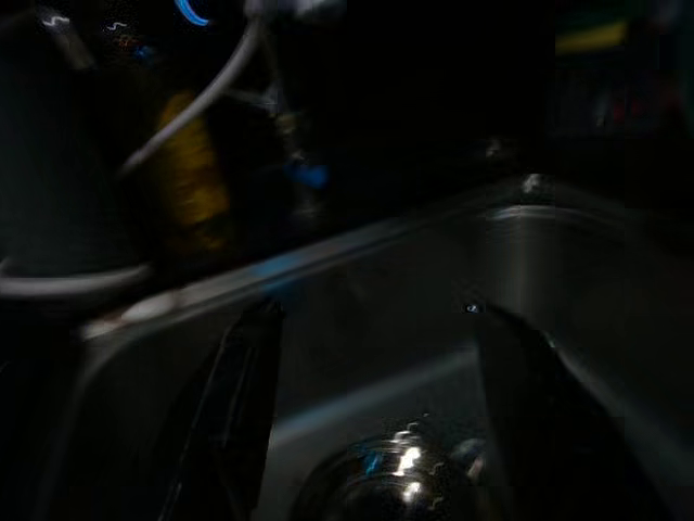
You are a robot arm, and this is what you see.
The z-distance from the camera to point (x=618, y=217) is 392 mm.
Of point (x=566, y=198) and point (x=551, y=130), the one in front from the camera's view is point (x=566, y=198).
distance from point (x=482, y=204) to point (x=319, y=287) is roughly 195 mm
Depth comparison of point (x=319, y=287) and point (x=62, y=446): the farther is point (x=319, y=287).
From where the picture was taken, point (x=482, y=204) is about 475 mm away.
The distance from point (x=85, y=423) to point (x=551, y=130) is 575 mm.
